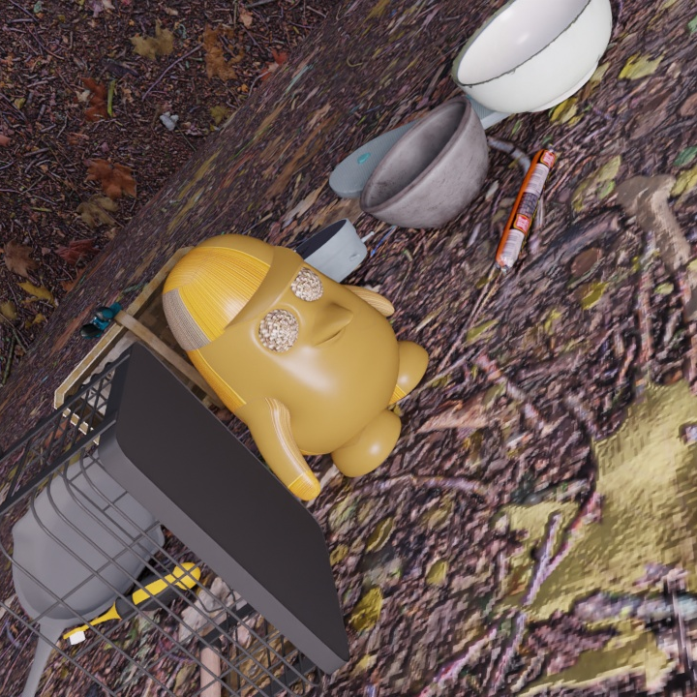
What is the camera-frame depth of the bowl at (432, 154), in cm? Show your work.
Edge pixels: (471, 104), (364, 211)
True size parallel to the image plane ≈ 15.0 cm
Apparent size = √((471 − 364)² + (211 − 104)²) = 151 px
Focal length ≈ 890 px
Depth = focal length × true size ÷ apparent size = 890 × 15.0 ÷ 151 = 88.4 cm
